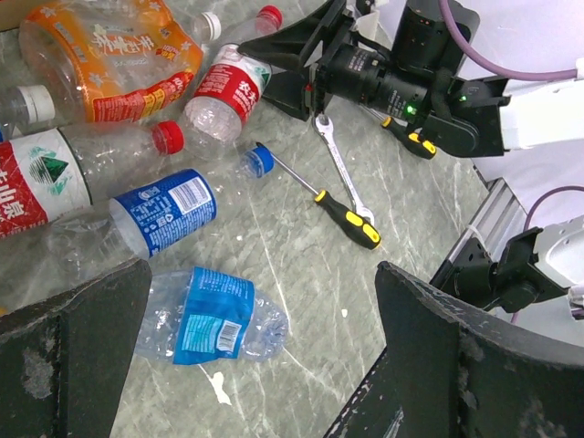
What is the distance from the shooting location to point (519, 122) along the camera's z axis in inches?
14.64

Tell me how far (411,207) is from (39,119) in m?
0.488

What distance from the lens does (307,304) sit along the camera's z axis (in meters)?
0.454

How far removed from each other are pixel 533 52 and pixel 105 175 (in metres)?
0.660

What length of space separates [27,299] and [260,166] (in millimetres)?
248

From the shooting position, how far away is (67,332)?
88mm

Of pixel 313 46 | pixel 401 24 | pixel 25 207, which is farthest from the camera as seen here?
pixel 313 46

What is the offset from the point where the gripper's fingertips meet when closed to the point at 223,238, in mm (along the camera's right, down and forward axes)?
(-62, 3, 271)

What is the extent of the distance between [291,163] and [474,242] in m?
0.360

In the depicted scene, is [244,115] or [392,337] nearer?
[392,337]

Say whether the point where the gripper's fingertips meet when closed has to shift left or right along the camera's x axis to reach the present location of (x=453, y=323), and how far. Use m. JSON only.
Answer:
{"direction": "right", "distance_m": 0.047}

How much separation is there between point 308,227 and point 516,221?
1.623ft

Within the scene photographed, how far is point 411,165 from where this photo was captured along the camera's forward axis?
0.636m

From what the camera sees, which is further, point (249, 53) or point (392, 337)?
point (249, 53)

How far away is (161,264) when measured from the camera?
376 millimetres

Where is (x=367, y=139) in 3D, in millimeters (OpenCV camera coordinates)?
(112, -119, 594)

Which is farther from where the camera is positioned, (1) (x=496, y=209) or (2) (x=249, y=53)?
(1) (x=496, y=209)

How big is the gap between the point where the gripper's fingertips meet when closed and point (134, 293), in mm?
46

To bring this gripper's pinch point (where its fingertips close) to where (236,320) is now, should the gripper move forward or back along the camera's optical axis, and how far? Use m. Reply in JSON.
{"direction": "forward", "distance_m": 0.207}

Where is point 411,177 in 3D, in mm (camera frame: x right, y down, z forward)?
(188, -65, 627)

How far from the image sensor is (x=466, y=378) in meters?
0.079

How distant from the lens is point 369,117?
0.610 m

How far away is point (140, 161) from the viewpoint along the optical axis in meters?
0.362

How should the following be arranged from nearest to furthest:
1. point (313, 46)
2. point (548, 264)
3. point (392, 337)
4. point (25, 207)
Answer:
point (392, 337) → point (25, 207) → point (313, 46) → point (548, 264)

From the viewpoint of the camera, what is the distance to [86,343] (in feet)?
0.320

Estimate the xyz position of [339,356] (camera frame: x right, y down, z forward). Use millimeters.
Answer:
(55, 160, 459)

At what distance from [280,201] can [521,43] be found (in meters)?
0.487
